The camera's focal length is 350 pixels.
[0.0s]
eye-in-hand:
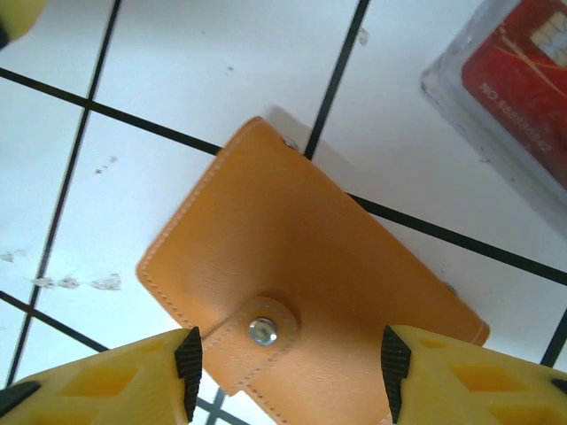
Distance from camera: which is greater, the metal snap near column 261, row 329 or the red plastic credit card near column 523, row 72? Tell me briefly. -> The metal snap lies farther out.
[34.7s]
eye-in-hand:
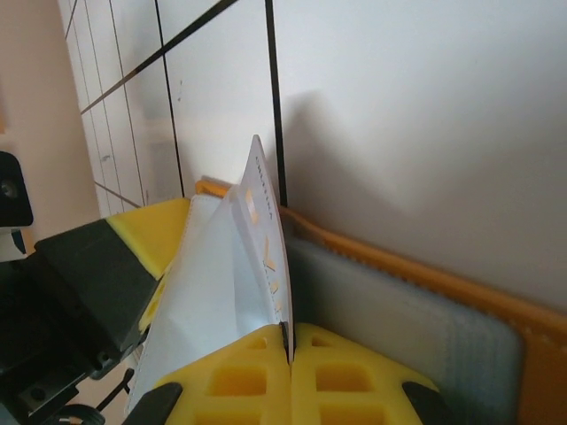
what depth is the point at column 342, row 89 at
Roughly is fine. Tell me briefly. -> Roughly 84 millimeters.
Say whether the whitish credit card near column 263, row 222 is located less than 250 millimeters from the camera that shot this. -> yes
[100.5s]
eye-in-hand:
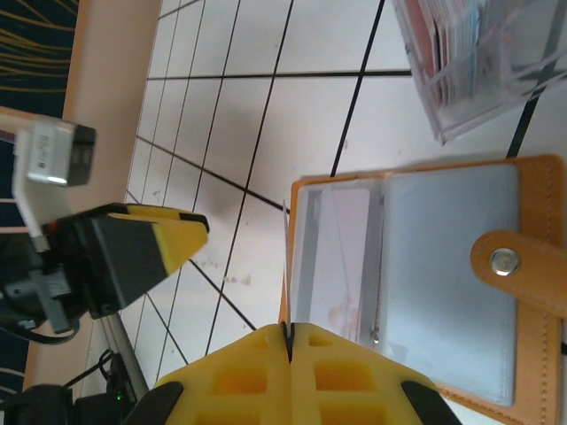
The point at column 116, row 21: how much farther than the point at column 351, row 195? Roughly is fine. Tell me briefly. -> Just about 412 millimeters.
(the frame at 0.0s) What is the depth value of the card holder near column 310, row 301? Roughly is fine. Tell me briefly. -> 119 millimeters or so.
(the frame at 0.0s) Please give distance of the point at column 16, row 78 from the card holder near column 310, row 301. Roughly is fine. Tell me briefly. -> My estimate is 167 millimeters.
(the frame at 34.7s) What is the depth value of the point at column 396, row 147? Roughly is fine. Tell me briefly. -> 75 millimeters from the camera.
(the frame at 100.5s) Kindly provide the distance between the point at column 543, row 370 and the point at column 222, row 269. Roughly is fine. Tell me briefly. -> That's roughly 254 millimeters.
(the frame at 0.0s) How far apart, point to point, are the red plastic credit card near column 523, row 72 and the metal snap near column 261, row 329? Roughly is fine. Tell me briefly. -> My estimate is 109 millimeters.
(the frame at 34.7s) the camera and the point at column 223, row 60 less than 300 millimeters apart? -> yes
